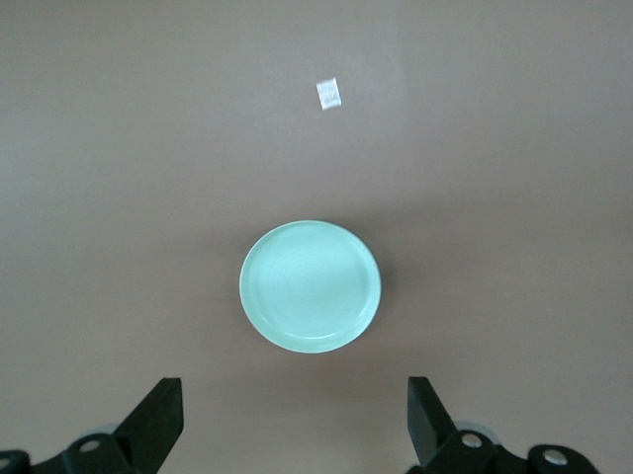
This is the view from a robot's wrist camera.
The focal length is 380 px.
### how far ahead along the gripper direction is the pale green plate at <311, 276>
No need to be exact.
approx. 35 cm

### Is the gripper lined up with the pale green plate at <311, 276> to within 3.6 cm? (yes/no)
yes

